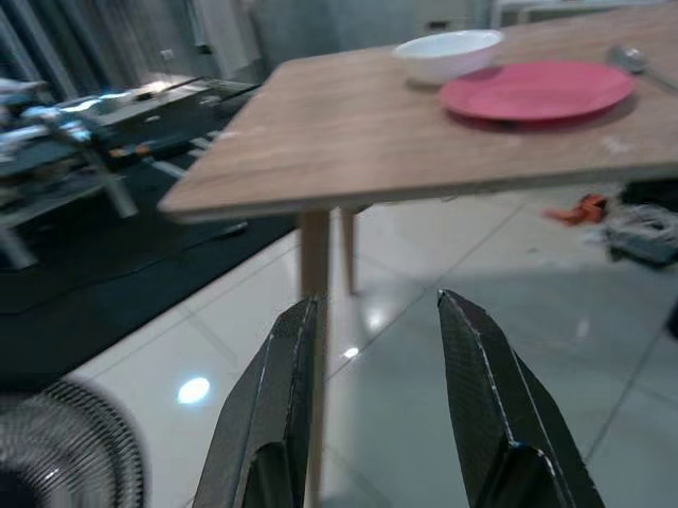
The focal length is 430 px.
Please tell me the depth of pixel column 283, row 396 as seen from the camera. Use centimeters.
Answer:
7.2 cm
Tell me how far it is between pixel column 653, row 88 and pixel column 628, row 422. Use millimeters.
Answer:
680 mm
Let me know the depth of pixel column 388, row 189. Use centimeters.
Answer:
36.9 cm
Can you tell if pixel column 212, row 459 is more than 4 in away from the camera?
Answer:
nope
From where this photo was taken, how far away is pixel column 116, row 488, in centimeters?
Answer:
46.7 cm
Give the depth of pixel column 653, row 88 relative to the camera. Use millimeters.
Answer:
458 mm
